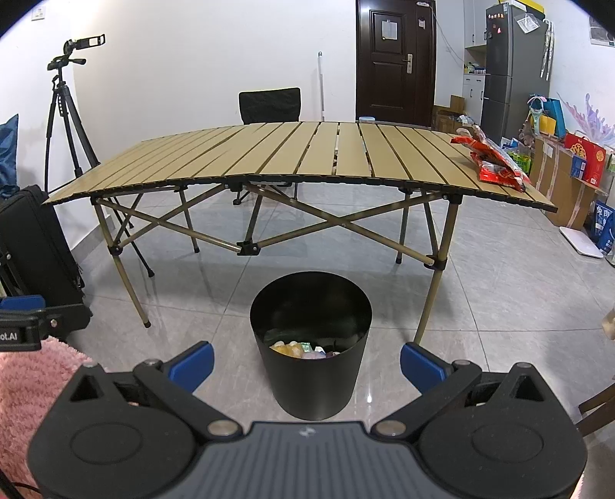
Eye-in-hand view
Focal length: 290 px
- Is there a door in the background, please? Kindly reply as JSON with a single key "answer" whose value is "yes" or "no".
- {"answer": "yes"}
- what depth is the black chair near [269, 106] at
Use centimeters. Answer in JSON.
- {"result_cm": 140}
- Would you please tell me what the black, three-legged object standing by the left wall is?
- A tripod
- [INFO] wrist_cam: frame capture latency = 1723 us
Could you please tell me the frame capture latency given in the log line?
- 1723 us
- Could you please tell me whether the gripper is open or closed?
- It is open.
